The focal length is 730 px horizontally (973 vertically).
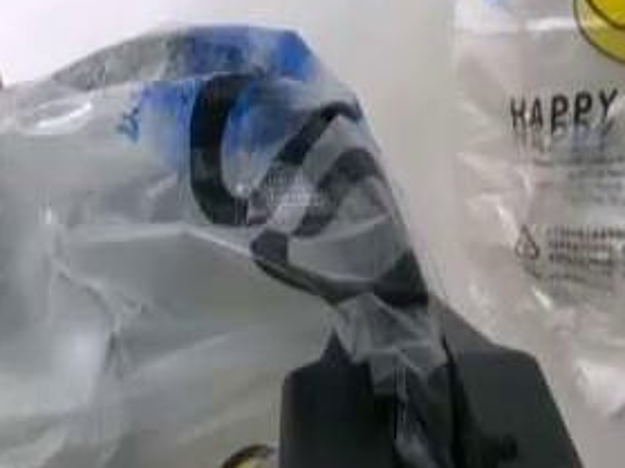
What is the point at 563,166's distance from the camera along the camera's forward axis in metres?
0.43

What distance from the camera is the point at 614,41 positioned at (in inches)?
15.51

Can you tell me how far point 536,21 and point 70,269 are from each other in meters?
0.34

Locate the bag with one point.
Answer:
(406,444)

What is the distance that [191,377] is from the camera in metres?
0.14

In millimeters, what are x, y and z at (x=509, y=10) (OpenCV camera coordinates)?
(117, -98, 443)

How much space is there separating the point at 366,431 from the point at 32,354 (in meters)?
0.08

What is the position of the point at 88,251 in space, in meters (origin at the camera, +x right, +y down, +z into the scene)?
(-0.046, 0.003, 0.149)

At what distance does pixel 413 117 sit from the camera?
1.856ft

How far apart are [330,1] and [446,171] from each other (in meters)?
0.13

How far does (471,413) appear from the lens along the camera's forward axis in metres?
0.10

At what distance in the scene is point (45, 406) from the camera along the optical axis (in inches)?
5.80

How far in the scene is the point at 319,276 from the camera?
0.400ft

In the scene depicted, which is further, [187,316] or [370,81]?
[370,81]

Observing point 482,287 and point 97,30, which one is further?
point 97,30

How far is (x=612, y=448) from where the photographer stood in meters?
0.54

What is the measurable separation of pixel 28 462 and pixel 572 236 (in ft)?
1.19

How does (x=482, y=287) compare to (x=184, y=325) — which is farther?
(x=482, y=287)
